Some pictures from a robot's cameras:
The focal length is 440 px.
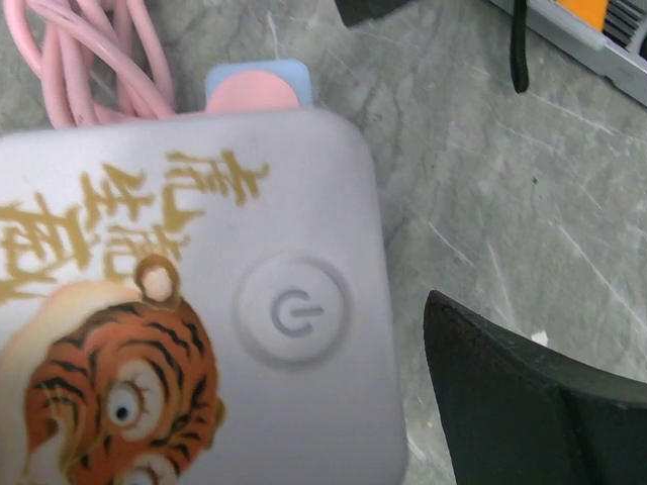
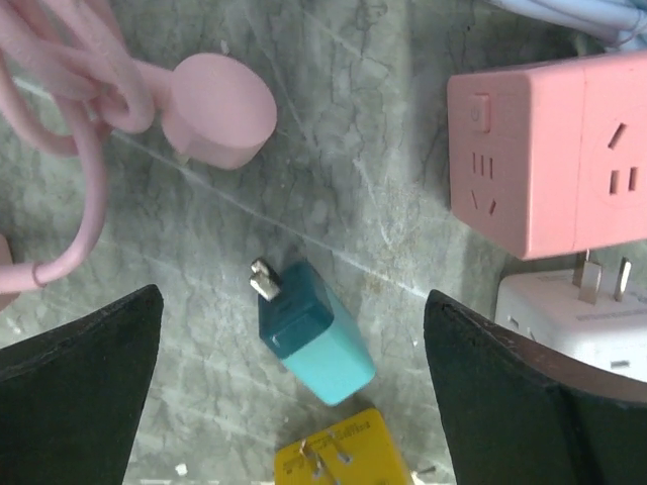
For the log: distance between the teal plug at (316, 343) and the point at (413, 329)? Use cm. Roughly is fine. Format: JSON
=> {"estimate_cm": 7}
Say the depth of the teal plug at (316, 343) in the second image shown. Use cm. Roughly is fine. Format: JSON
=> {"estimate_cm": 16}
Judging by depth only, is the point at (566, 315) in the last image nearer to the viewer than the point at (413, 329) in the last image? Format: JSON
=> {"estimate": true}
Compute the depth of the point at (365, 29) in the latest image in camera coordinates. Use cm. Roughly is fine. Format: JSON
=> {"estimate_cm": 17}
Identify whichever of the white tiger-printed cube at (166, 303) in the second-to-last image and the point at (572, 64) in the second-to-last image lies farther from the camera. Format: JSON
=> {"estimate": "point at (572, 64) in the second-to-last image"}
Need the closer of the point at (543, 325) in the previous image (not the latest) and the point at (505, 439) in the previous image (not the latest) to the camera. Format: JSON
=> {"estimate": "point at (505, 439) in the previous image (not the latest)"}
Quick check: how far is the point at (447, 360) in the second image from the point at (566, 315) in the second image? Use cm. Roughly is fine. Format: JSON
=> {"estimate_cm": 8}
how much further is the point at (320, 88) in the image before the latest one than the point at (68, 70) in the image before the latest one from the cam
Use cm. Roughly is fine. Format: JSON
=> {"estimate_cm": 6}
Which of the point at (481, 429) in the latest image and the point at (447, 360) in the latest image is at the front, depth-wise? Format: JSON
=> {"estimate": "point at (481, 429) in the latest image"}
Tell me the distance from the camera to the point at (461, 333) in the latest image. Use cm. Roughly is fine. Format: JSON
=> {"estimate_cm": 11}
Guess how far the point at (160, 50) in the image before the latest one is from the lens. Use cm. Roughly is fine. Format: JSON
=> {"estimate_cm": 18}
